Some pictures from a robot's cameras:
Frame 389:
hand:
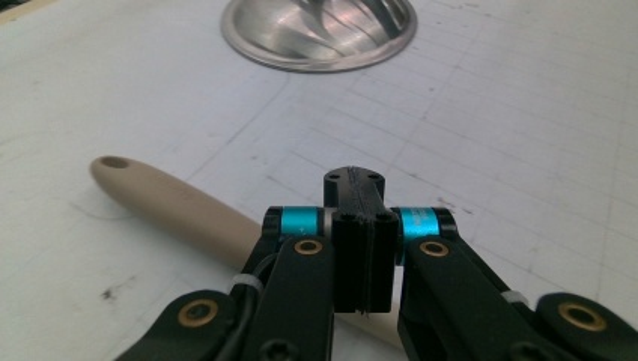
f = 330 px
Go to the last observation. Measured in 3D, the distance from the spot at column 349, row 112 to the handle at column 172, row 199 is 10.7 cm.
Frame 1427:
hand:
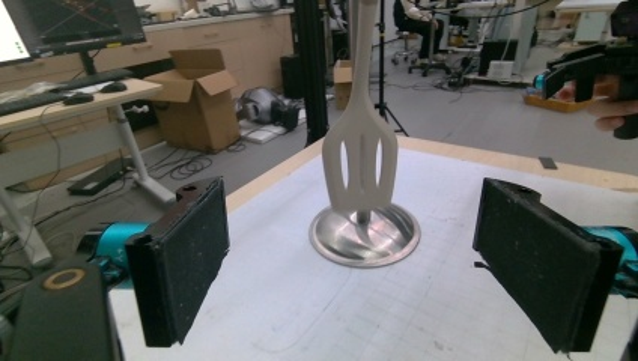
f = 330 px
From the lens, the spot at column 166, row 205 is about 167.3 cm away.
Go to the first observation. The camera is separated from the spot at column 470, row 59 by 21.9 cm.
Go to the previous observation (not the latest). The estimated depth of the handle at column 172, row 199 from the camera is 13.1 cm.
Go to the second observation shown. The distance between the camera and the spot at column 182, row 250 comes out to 7.2 cm.
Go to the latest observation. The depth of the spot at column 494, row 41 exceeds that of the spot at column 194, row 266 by 314.6 cm.
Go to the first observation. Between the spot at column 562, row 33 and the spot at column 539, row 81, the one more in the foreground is the spot at column 539, row 81.
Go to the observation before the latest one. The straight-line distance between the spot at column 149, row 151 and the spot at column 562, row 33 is 29.2 cm.
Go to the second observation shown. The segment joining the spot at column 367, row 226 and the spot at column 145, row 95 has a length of 129.6 cm.
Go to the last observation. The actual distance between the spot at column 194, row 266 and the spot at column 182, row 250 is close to 0.7 cm.
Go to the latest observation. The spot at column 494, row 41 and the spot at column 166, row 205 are 333.7 cm apart.
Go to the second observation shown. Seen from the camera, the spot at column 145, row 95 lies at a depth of 137.3 cm.
